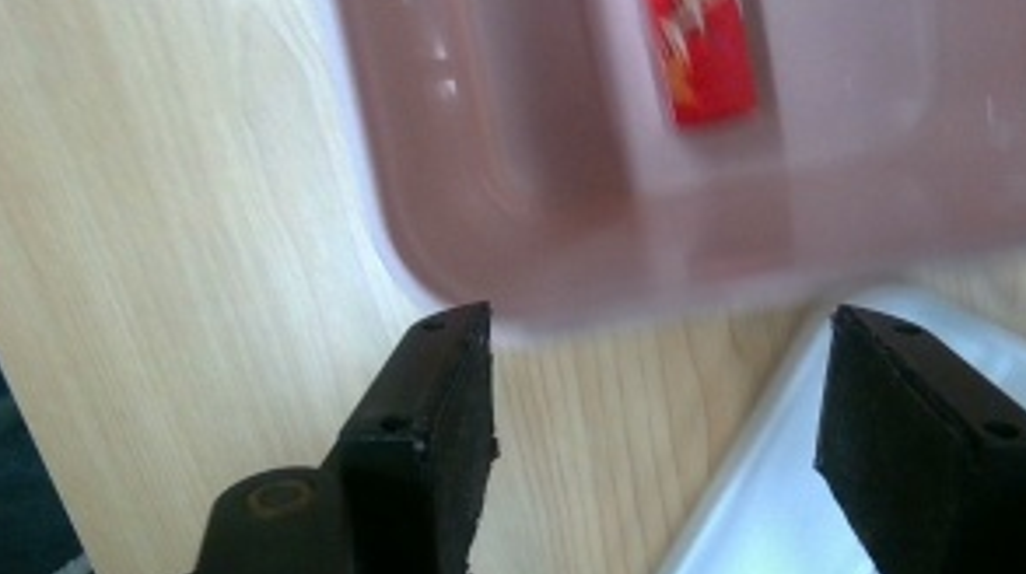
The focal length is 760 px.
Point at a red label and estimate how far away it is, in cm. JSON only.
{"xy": [691, 61], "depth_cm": 19.9}
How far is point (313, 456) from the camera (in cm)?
27.6
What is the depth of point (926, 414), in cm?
7.8
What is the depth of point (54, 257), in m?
0.255
